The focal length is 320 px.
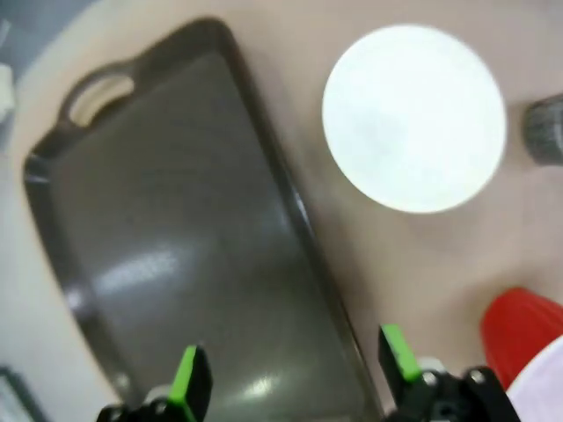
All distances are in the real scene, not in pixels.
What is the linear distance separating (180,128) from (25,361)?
43.0cm

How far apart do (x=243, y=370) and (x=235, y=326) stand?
0.158 ft

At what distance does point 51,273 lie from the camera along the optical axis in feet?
0.961

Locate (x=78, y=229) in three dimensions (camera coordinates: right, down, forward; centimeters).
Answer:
(-18.6, 1.1, 26.4)

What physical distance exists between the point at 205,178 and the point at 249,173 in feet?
0.114

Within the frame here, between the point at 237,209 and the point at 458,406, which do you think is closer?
the point at 458,406

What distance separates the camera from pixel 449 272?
0.228m

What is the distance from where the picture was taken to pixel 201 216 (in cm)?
24.5

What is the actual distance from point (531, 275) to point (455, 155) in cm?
14.2

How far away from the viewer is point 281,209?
0.235 m

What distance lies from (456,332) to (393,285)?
0.265 ft

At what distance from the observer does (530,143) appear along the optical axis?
0.191 m

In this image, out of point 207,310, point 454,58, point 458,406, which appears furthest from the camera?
point 207,310

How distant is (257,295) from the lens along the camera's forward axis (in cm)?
25.1

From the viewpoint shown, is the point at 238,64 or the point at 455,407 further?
the point at 238,64

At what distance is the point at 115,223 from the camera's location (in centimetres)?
25.8

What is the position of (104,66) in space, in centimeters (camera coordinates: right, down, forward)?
(-15.2, -13.6, 23.5)

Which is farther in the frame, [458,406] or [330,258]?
[330,258]

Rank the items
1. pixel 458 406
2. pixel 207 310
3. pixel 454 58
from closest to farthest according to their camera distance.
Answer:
pixel 458 406 → pixel 454 58 → pixel 207 310

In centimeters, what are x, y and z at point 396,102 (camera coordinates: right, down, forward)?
(8.6, -8.2, 20.5)

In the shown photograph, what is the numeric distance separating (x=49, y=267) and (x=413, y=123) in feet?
1.244

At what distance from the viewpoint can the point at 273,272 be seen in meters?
0.245

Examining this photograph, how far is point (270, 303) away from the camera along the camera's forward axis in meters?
0.251
